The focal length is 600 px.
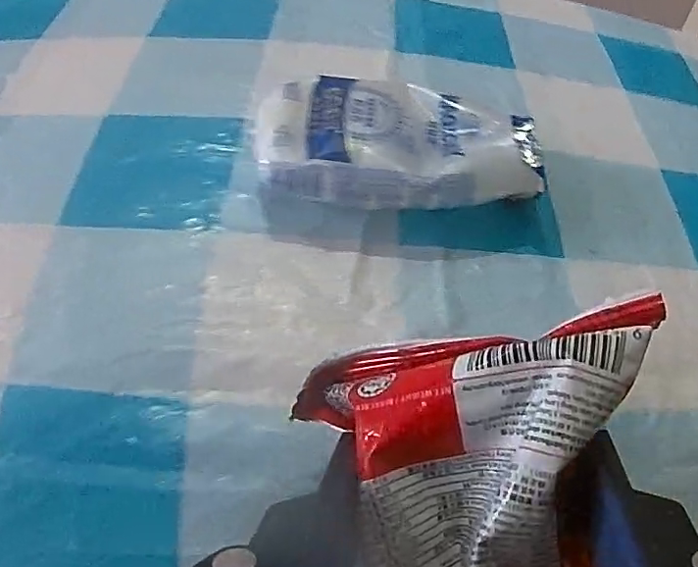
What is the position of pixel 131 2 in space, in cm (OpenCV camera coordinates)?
(-11.4, -13.7, 26.4)

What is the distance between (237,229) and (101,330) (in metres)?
0.053

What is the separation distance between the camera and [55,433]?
0.142 meters

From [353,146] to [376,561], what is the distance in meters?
0.124

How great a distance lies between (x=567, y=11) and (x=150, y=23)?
0.226 m

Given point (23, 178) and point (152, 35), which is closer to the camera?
point (23, 178)

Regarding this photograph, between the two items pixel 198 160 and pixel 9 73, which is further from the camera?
pixel 9 73

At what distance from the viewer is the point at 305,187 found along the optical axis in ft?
0.594

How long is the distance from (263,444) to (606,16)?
1.020 feet

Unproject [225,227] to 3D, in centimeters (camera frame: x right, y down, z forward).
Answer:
(-3.9, -1.8, 18.7)

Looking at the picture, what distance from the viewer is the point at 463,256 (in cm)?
18.9

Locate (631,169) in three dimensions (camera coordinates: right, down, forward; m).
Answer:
(0.115, -0.049, 0.227)

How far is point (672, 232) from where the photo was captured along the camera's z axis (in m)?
0.207

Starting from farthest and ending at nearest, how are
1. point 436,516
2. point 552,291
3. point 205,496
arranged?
point 552,291 > point 205,496 > point 436,516

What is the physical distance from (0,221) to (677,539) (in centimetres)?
20.8

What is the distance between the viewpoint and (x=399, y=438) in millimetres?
100

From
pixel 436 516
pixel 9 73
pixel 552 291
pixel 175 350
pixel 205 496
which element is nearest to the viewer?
pixel 436 516

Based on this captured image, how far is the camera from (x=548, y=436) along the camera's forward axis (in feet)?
0.305

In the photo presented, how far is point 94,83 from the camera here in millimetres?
224

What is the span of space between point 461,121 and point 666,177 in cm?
10.1

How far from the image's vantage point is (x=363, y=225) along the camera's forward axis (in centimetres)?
19.2

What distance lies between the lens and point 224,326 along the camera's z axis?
166 millimetres

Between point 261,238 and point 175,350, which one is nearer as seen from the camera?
point 175,350
